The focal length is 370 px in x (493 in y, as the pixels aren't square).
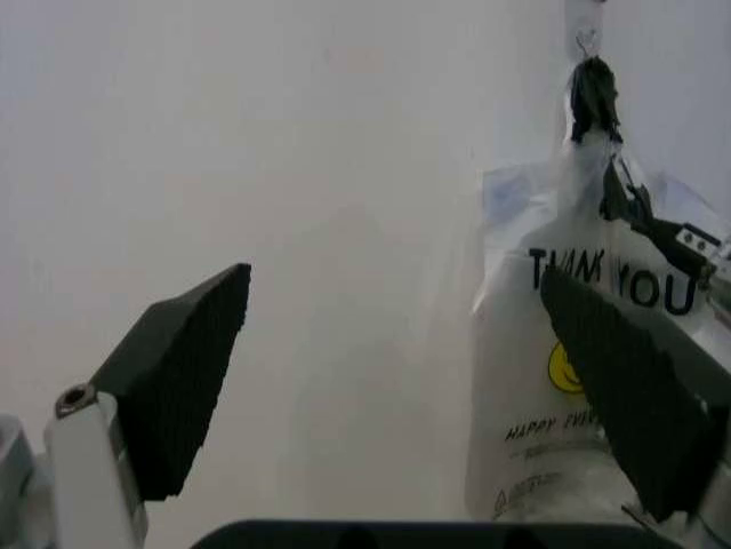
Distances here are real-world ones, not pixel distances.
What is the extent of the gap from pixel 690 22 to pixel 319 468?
1.875 feet

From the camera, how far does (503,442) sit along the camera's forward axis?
422 millimetres

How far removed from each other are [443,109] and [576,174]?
160 millimetres

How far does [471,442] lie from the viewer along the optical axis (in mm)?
447

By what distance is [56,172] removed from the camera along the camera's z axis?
378 millimetres

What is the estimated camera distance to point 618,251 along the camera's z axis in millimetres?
400

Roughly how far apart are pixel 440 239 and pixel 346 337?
13.6 cm

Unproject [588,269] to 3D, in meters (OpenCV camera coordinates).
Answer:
(0.251, -0.007, 0.414)

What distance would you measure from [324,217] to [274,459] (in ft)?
0.719

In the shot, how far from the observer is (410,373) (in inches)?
17.17

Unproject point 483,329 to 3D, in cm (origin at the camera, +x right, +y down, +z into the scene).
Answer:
(13.3, 4.4, 41.3)

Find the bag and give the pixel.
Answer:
(571, 379)

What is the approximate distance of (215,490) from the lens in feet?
1.416

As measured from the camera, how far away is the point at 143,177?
1.266ft

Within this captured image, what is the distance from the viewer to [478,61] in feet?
1.319
